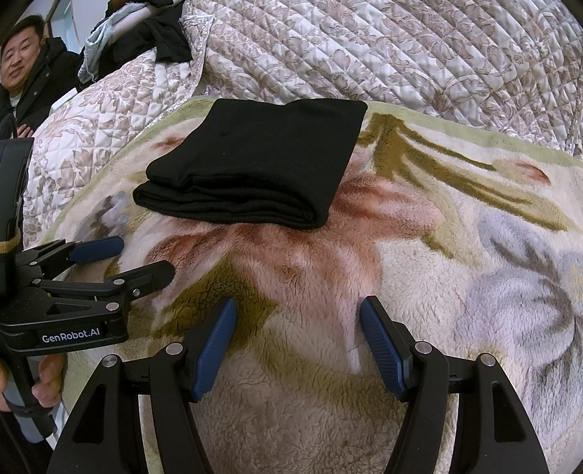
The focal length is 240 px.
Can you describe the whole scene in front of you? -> A folded black cloth lies on a soft, patterned blanket, with a pale quilted cover behind it and a pile of clothes or fabric at the upper left. Black gripper jaws with dark blue pads reach in from the bottom, and another black gripper labelled 'GenRobot.AI' is at the left with a hand below it. A person in a dark jacket is partly visible in the top left corner.
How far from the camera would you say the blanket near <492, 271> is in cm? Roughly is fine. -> 11
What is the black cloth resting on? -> A soft, patterned blanket
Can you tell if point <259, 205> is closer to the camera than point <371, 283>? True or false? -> false
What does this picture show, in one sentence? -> Two black grippers are held over a soft patterned blanket with a folded black cloth on it, while a person is partly visible in the top left corner.
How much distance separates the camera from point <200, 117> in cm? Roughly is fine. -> 37
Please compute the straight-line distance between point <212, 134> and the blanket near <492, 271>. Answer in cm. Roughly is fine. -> 29
